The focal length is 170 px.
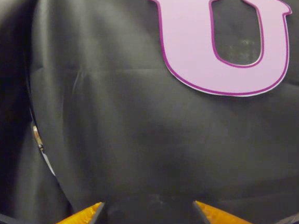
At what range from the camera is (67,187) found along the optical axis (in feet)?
0.99

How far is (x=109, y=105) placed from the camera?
318mm

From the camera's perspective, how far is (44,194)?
26.9 centimetres

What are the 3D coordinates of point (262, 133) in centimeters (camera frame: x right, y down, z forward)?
(23.8, 4.2, 29.9)

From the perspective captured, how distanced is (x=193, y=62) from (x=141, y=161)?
0.805ft

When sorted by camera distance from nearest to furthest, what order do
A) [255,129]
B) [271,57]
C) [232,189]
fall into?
[271,57], [255,129], [232,189]

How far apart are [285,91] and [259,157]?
0.585 feet

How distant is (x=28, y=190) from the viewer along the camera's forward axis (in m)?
0.24

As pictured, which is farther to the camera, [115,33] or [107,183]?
[107,183]

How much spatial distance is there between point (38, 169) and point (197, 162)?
0.34m

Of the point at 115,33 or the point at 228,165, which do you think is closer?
the point at 115,33

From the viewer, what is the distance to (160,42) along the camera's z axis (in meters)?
0.28

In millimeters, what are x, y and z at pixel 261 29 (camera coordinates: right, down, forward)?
(201, -187, 228)

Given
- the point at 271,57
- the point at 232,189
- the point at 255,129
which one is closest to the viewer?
the point at 271,57

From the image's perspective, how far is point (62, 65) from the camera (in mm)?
270

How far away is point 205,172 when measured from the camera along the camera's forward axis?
13.27 inches

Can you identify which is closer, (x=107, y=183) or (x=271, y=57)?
(x=271, y=57)

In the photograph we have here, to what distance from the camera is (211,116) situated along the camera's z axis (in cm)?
30.8

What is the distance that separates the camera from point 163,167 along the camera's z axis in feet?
1.12

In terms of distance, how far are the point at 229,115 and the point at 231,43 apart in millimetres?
158

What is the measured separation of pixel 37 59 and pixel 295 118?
537 mm

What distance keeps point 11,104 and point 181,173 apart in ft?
1.25

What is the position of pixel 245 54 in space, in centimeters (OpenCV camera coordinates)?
(17.0, -12.6, 25.8)
